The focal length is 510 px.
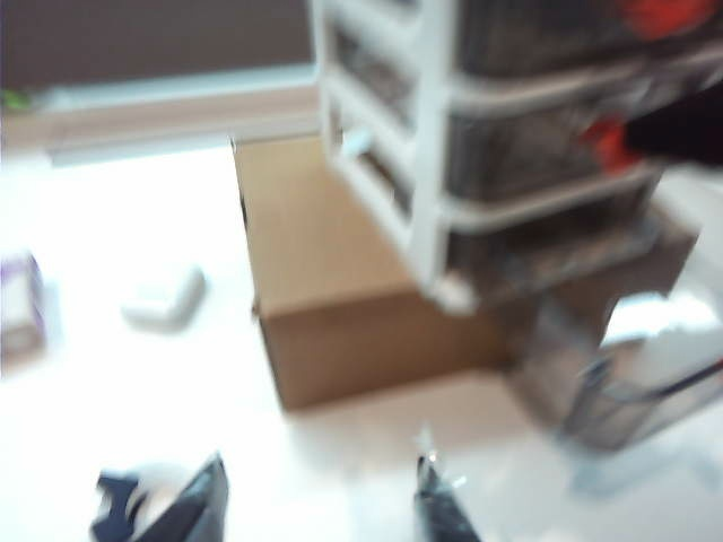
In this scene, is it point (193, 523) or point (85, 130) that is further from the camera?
point (85, 130)

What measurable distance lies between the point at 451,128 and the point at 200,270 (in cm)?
24.6

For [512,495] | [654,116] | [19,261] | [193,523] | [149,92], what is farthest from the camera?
[149,92]

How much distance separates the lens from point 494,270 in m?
0.241

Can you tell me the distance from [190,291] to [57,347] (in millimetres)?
88

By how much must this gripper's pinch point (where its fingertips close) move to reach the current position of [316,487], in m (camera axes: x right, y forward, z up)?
(-0.018, 0.168, -0.072)

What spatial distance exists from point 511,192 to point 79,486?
258mm

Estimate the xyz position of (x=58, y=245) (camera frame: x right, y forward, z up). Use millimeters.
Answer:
(-250, 412, 21)

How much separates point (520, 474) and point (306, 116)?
450 mm

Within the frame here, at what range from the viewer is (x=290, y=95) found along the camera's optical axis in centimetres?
62.7

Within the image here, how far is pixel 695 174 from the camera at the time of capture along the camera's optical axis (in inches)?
19.18

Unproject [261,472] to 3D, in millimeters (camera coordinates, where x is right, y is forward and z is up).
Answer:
(-57, 269, -105)

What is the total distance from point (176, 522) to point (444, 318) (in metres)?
0.214

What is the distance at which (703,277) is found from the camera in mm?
380

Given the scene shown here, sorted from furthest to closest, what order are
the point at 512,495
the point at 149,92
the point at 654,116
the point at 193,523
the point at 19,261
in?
the point at 149,92
the point at 19,261
the point at 512,495
the point at 654,116
the point at 193,523

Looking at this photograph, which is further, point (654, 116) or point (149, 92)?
point (149, 92)

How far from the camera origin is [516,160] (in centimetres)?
21.2

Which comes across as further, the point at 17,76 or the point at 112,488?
the point at 17,76

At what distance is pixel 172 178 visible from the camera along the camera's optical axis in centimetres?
48.4

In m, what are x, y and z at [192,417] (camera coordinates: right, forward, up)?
(-0.102, 0.294, -0.083)

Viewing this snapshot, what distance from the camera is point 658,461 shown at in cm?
27.3

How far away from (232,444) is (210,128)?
15.47 inches

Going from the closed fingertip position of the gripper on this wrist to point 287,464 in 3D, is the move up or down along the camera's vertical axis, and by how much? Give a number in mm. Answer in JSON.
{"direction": "down", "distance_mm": 64}

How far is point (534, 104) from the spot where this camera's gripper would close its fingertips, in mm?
158

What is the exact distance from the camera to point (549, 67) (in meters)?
0.189

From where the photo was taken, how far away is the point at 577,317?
310 millimetres

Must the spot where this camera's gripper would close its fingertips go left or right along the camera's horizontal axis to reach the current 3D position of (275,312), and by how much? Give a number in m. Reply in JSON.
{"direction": "left", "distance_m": 0.034}
